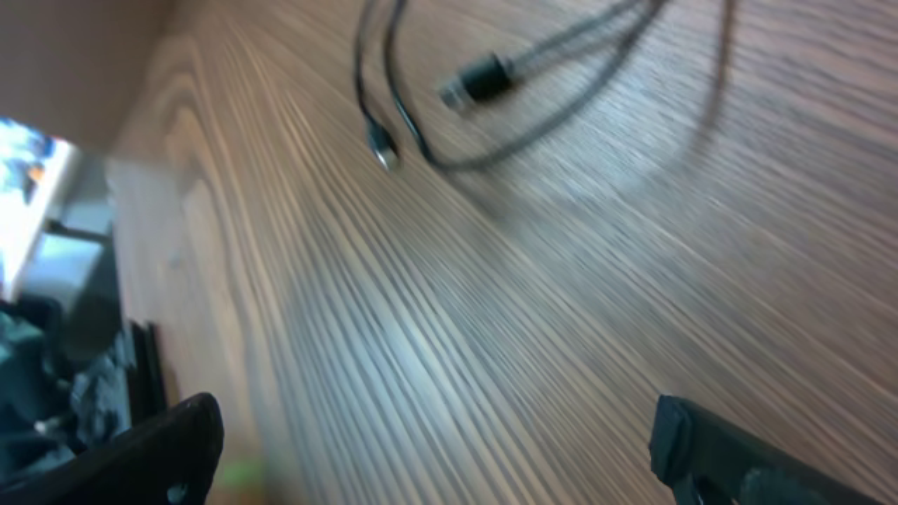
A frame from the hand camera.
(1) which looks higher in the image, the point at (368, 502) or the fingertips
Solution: the fingertips
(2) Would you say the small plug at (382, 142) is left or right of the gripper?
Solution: left
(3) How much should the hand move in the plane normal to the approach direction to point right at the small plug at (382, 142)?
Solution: 1.2 inches to the left, 1.1 inches up
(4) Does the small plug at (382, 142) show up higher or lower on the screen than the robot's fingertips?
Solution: higher
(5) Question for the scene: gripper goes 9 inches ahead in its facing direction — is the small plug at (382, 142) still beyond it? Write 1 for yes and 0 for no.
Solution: 0
